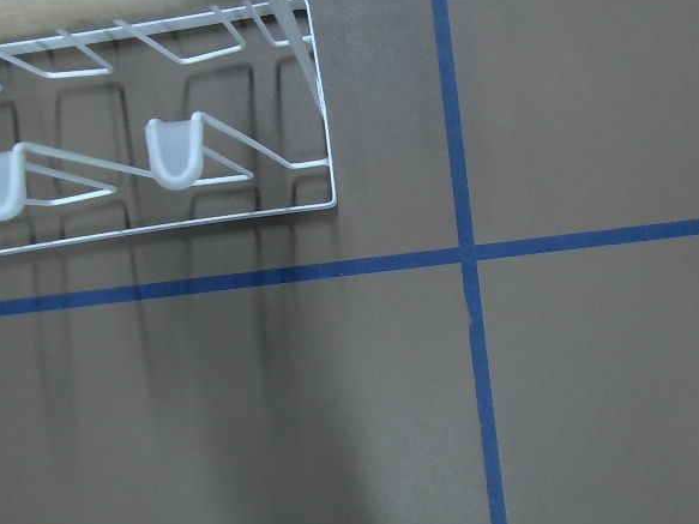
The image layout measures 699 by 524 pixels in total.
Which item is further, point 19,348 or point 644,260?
point 19,348

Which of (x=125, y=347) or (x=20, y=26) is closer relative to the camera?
(x=20, y=26)

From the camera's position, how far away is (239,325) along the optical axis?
1.182 ft

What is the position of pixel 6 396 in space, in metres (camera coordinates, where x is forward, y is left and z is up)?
(0.369, 0.224, -0.088)

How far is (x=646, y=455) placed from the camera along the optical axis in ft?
1.136

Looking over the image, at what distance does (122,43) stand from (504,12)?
24.7cm

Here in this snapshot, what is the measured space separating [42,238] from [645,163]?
391 millimetres

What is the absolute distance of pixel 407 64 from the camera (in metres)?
0.353

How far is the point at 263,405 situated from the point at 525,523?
0.599 ft

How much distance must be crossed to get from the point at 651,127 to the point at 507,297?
14.1 centimetres

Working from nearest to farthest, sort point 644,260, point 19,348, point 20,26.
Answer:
point 20,26, point 644,260, point 19,348

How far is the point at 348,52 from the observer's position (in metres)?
0.354

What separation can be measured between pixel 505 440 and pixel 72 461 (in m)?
0.280

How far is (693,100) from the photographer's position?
343 millimetres

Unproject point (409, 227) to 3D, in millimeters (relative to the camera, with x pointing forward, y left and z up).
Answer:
(354, -38, 22)

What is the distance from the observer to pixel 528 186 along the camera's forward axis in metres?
0.349

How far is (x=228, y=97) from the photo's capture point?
1.175 feet

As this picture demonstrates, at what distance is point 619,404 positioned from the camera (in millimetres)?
347

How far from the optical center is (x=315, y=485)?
0.358 metres

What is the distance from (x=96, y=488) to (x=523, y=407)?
0.280m

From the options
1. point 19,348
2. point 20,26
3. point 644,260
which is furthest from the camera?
point 19,348

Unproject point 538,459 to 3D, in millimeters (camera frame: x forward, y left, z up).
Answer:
(350, -120, -125)
